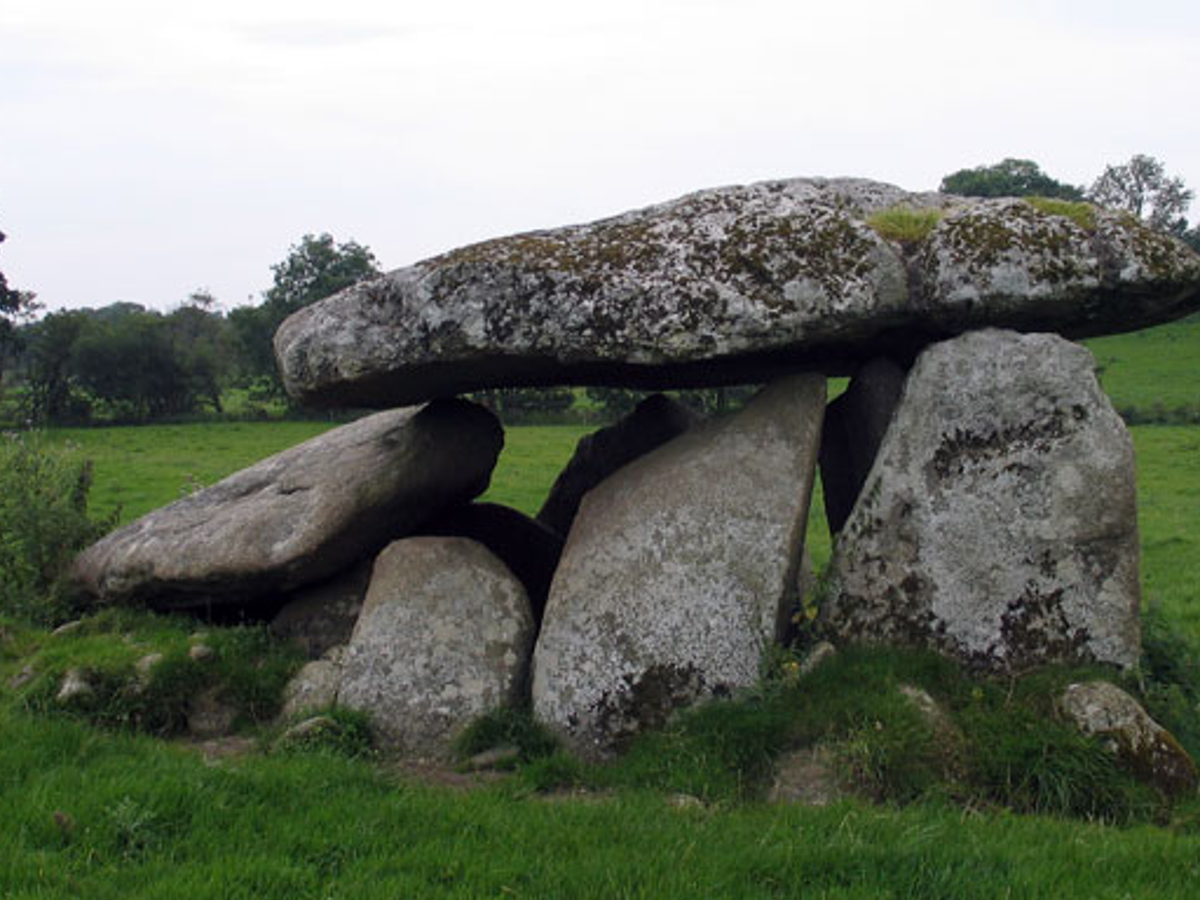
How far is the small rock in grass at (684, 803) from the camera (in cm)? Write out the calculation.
Edges: (667, 800), (707, 804)
Real size ≈ 23.9 cm
Size in pixels = √((707 - 667)² + (804 - 800)²) = 40 px
Focal length ≈ 1140 px
Depth = focal length · real size / size in pixels = 1140 · 23.9 / 40 = 681.1 cm
